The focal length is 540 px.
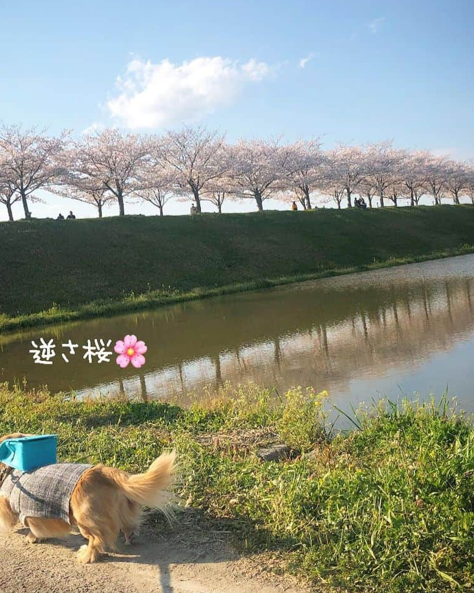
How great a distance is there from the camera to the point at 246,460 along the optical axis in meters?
5.15

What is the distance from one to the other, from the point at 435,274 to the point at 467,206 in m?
39.6

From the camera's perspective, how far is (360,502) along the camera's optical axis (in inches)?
154

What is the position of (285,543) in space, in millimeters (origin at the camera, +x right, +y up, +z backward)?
(332, -1695, -3821)

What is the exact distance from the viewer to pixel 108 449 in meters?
5.71

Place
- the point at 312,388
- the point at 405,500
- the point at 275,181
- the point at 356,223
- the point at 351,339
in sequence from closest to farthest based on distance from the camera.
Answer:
the point at 405,500 < the point at 312,388 < the point at 351,339 < the point at 356,223 < the point at 275,181

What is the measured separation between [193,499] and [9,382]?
8.59 meters

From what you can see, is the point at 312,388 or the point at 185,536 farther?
the point at 312,388

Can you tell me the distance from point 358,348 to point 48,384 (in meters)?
6.74

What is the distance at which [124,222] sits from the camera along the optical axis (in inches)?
1450

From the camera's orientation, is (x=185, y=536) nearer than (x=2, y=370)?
Yes

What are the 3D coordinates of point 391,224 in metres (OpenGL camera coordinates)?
(13.77, 6.49, -48.01)

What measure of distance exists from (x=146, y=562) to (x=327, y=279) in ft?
83.9

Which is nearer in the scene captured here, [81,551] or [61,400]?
[81,551]

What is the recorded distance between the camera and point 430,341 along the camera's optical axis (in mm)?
11932

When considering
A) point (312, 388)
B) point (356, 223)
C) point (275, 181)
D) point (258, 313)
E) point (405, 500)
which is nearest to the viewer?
point (405, 500)

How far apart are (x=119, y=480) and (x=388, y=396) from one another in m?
5.41

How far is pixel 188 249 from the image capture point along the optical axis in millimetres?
33667

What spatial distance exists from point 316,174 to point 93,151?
2617 centimetres

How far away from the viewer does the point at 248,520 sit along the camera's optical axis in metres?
4.21

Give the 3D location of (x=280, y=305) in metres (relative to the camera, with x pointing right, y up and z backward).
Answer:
(1.58, -0.33, -20.02)

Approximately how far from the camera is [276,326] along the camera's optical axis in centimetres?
1575

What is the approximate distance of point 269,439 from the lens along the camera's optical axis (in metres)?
6.13
